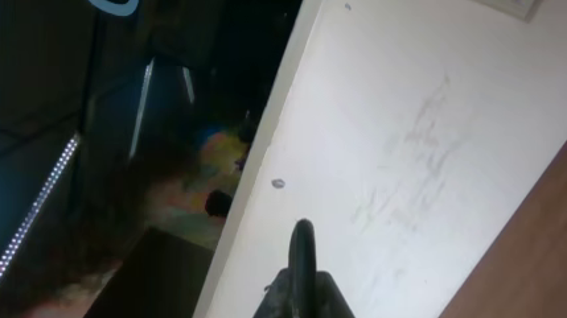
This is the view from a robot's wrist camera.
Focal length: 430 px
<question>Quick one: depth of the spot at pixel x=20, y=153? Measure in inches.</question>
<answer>Close to 29.6 inches.</answer>
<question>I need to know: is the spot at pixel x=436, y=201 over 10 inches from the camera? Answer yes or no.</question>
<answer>Yes.</answer>
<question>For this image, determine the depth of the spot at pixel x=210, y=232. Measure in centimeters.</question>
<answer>The spot at pixel x=210, y=232 sits about 76.0 centimeters away.</answer>
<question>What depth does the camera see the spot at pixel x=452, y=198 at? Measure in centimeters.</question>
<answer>The spot at pixel x=452, y=198 sits about 60.6 centimeters away.</answer>
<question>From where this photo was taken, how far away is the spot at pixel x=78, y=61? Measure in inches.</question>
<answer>Around 25.6 inches.</answer>
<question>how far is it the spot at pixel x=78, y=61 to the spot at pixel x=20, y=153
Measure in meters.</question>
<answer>approx 0.221 meters</answer>
